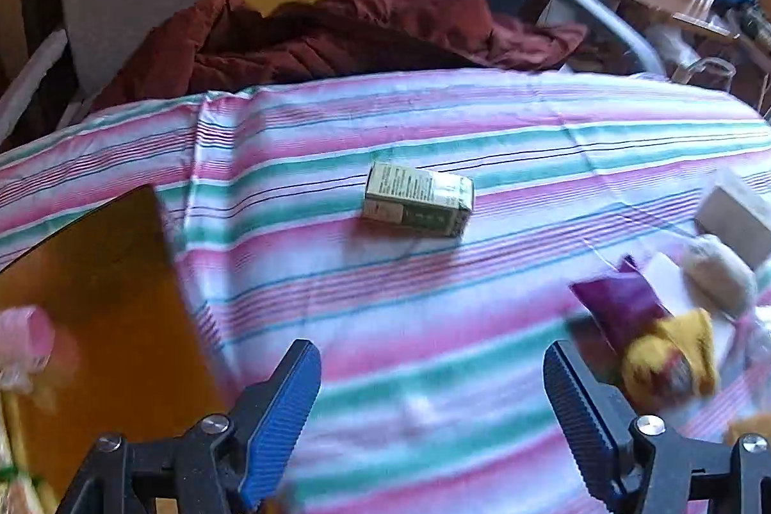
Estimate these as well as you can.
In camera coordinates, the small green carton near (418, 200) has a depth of 10.0 in.
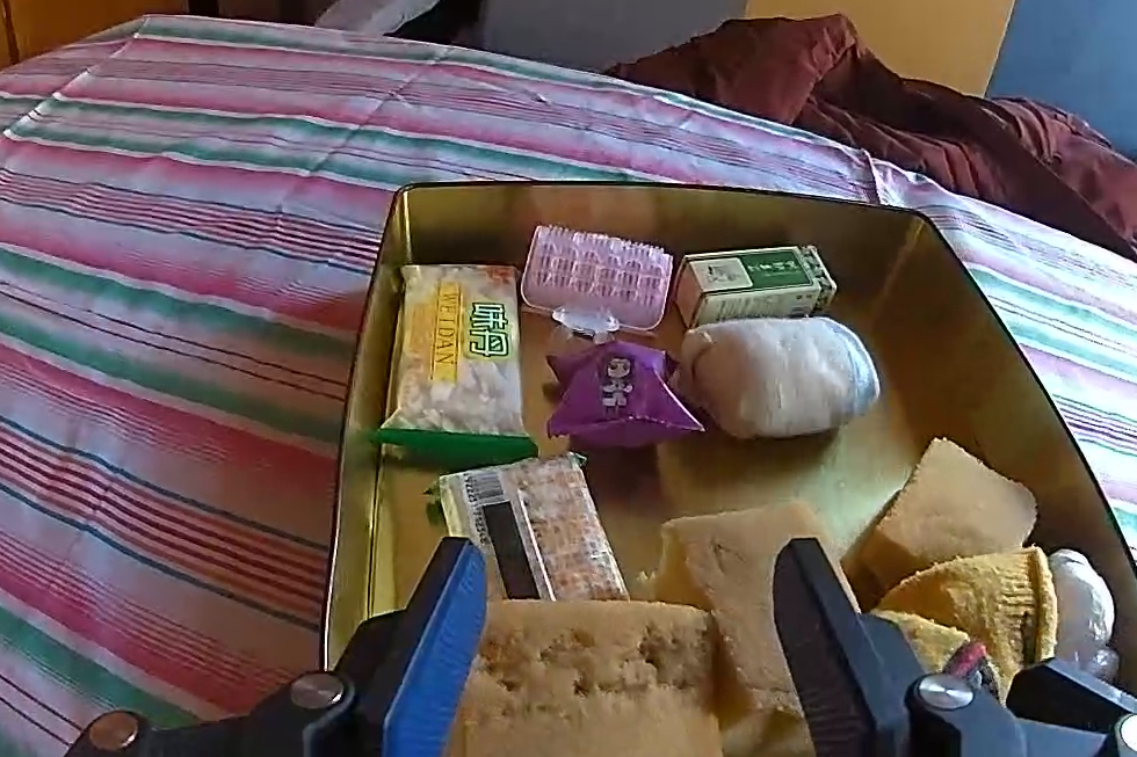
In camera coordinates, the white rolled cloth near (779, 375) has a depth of 10.9 in.
